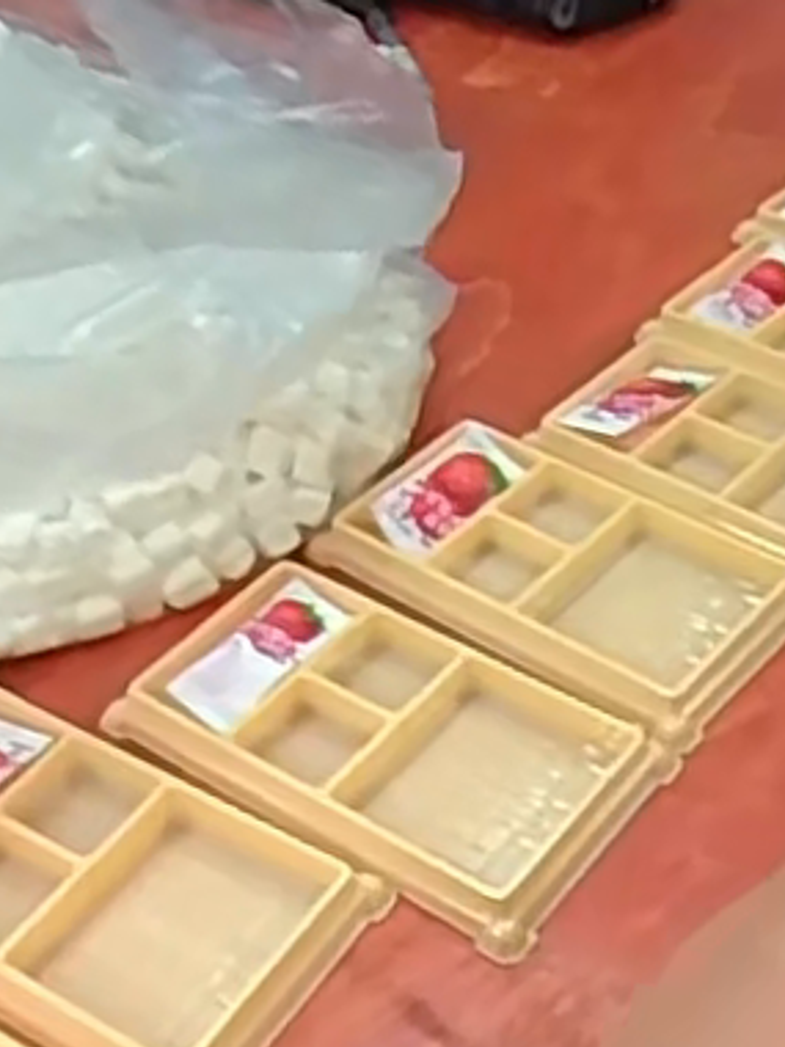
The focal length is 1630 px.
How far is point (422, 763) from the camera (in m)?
0.44
